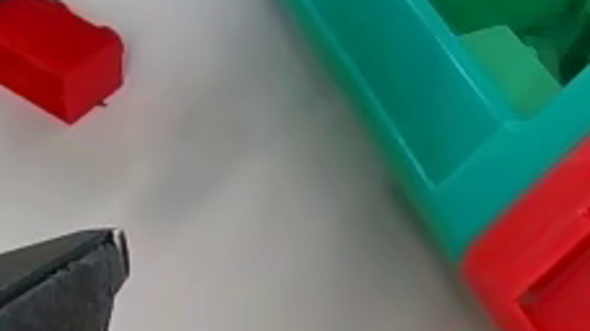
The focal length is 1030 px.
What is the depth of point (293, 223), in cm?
24.2
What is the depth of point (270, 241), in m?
0.237
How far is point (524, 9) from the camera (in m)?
0.276
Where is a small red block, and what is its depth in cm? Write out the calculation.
Pixel: (34, 47)
Edges: (21, 94), (69, 8)
Size in pixels = sqrt((69 - 21)^2 + (94 - 8)^2) = 98 px
Physical size: about 2.4 cm
Depth = focal length * physical size / size in pixels = 1030 * 2.4 / 98 = 25.2 cm
